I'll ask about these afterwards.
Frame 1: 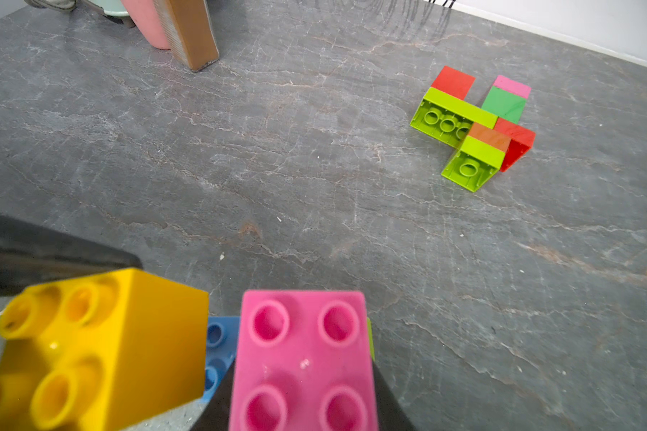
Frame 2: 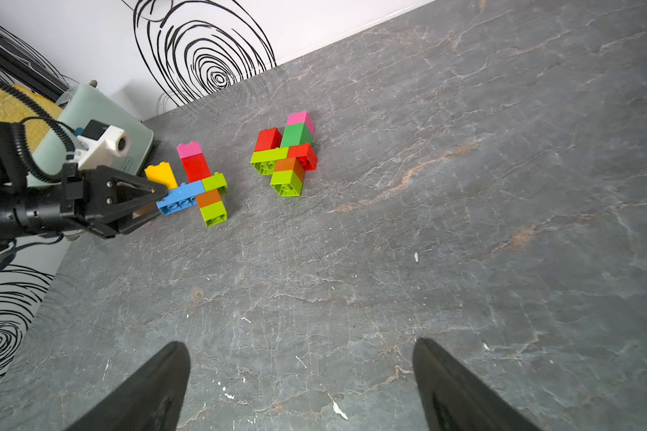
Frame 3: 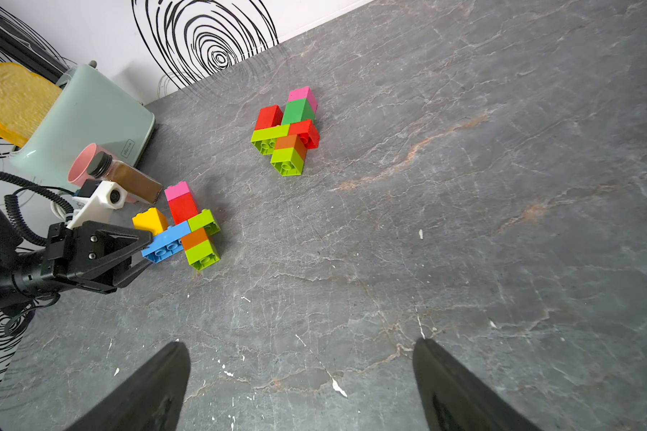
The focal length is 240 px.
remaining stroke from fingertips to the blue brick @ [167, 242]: 20.3cm
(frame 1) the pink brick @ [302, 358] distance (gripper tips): 4.6cm
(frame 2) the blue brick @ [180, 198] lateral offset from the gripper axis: left: 16.9cm
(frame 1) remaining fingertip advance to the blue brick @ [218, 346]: 0.7cm
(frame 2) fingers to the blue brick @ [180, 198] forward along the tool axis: 24.5cm
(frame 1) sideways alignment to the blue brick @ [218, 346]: left: 3.6cm
